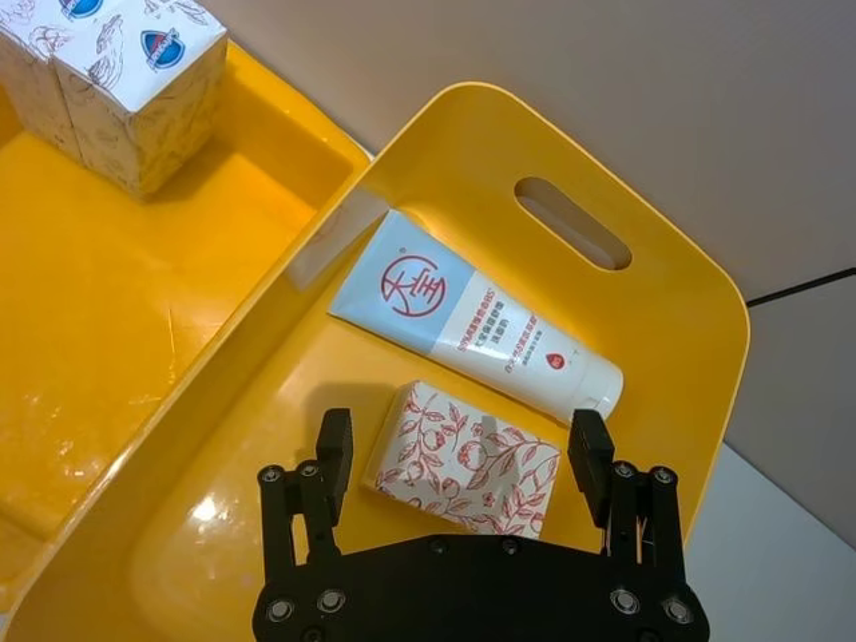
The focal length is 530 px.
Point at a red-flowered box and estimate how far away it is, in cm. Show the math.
Position in the image: (462, 462)
Edges: (445, 518), (491, 416)
Size in the image = √((491 - 445)² + (518 - 416)²) = 112 px
Physical size ≈ 6.0 cm
Depth = focal length · physical size / size in the image = 530 · 6.0 / 112 = 28.4 cm
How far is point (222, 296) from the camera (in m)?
0.296
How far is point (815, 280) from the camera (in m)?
0.245
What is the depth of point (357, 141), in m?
0.354
